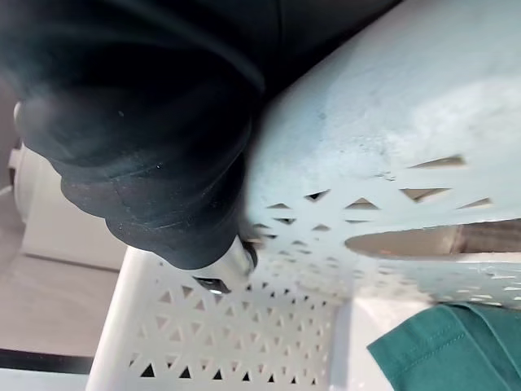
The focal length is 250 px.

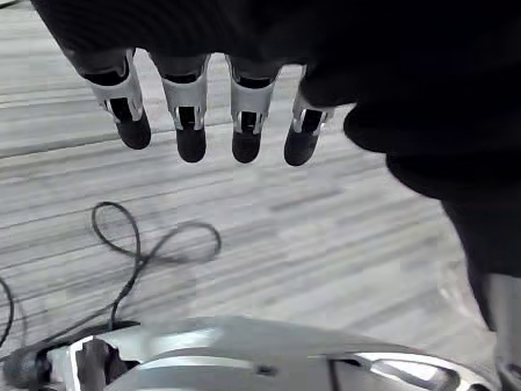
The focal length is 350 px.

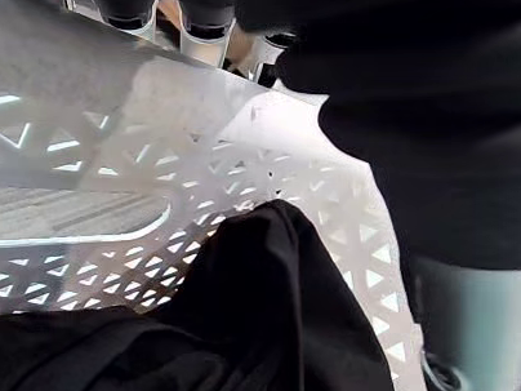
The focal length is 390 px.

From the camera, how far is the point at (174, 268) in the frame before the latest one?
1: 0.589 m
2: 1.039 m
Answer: 1
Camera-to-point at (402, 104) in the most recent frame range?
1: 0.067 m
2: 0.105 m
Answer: 1
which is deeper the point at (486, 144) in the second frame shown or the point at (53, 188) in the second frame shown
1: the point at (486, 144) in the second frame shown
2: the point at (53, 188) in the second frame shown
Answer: 2
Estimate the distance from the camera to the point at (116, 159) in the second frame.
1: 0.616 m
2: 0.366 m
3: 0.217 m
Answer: 1
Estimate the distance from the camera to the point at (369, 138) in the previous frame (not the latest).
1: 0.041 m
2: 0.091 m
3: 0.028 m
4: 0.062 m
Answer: 4
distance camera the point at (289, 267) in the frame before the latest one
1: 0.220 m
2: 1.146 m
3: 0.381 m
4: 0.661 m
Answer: 4
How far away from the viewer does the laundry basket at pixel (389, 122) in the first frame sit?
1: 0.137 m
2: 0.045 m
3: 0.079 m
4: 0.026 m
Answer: 2
